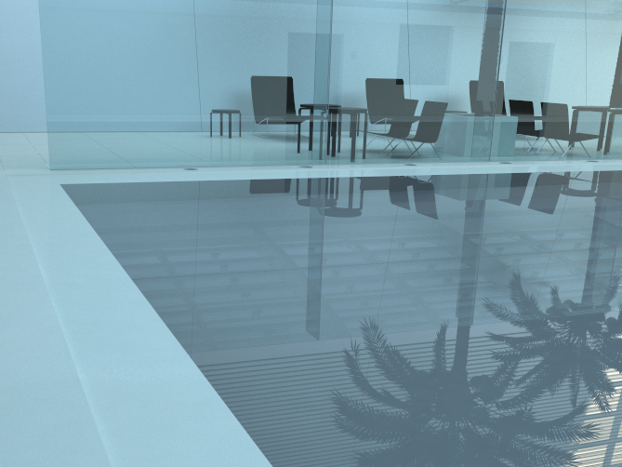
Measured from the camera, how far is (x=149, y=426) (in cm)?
322

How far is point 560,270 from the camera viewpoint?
20.6 ft

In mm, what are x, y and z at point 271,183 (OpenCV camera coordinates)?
(-499, -614, 10447)

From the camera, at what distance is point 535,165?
43.2 ft

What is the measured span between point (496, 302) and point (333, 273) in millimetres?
1221

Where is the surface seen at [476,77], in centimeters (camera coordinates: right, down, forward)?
(252, -234, 1291)

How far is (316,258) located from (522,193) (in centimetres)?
470

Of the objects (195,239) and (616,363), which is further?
(195,239)

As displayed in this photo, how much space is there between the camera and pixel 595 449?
321cm

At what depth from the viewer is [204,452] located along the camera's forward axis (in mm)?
3025

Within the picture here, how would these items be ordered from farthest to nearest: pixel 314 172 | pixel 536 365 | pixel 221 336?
pixel 314 172
pixel 221 336
pixel 536 365

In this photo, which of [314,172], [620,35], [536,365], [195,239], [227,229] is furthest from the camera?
[620,35]

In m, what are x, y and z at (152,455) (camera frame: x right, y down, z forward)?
(-0.60, 0.83, 2.97)

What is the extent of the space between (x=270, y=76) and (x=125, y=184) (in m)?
2.85

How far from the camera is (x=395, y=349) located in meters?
4.33

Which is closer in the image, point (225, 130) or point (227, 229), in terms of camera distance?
point (227, 229)

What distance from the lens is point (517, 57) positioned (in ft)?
43.0

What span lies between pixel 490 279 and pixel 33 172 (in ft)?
22.1

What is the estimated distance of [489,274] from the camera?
6049 mm

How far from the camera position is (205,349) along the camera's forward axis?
4.22 metres

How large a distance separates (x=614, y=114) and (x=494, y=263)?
8.72 meters

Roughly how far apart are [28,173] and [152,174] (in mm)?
1566

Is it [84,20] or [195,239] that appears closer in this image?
[195,239]
